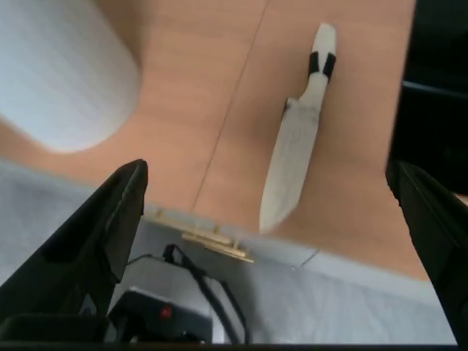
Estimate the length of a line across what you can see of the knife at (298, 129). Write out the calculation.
Actual size ≈ 4.3 cm
Endpoints: (280, 124), (316, 134)
Size in pixels = √((316 − 280)² + (134 − 124)²) = 37 px
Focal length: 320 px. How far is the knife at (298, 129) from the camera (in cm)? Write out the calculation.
Depth = focal length × actual size / size in pixels = 320 × 4.3 / 37 = 37.2 cm
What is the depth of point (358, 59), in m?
0.41
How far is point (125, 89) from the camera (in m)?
0.39
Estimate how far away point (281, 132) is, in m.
0.38
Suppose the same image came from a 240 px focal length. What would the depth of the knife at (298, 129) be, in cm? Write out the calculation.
Depth = focal length × actual size / size in pixels = 240 × 4.3 / 37 = 27.9 cm
